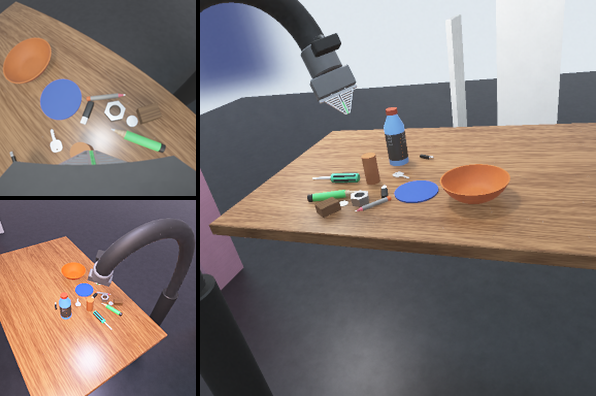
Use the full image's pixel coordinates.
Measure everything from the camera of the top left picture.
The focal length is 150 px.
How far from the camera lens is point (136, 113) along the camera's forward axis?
0.319 m

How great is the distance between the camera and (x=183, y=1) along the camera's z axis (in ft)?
5.072

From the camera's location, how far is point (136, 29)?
135.5 cm

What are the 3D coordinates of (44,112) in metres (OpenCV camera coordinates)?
(-0.124, 0.034, 0.329)

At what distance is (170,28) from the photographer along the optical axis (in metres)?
1.355

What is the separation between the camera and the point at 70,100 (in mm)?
335

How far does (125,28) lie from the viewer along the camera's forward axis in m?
1.368

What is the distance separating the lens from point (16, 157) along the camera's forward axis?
0.297 meters

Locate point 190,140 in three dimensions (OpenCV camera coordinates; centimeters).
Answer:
(21.7, 9.7, 29.0)

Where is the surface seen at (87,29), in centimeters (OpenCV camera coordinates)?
(-9.7, -69.5, 138.9)

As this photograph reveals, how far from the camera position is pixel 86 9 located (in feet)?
4.951

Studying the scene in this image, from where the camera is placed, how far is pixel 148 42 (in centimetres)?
129.0
